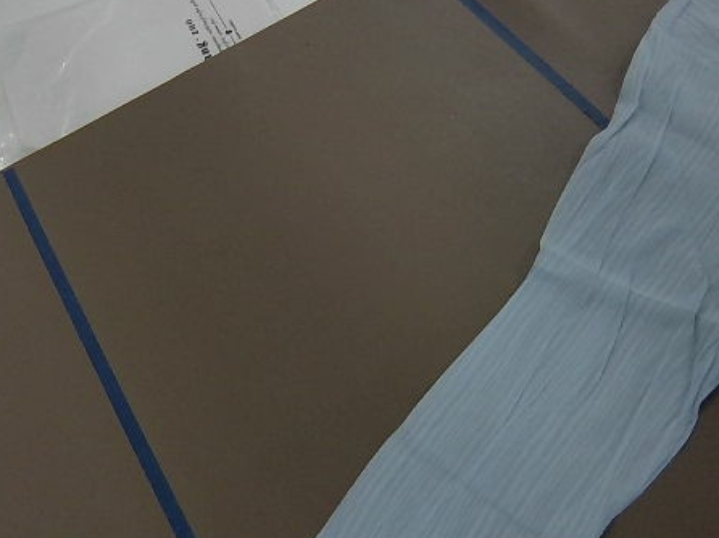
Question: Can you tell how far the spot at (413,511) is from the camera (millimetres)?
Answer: Estimated at 448 millimetres.

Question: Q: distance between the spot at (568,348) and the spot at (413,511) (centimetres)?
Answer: Estimated: 14.3 centimetres.

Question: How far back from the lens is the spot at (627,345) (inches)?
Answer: Somewhere near 19.1 inches.

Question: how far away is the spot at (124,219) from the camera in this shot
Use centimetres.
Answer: I'd estimate 56.4 centimetres.

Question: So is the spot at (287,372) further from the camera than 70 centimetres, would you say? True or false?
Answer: false

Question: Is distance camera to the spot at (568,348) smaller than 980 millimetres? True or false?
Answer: true

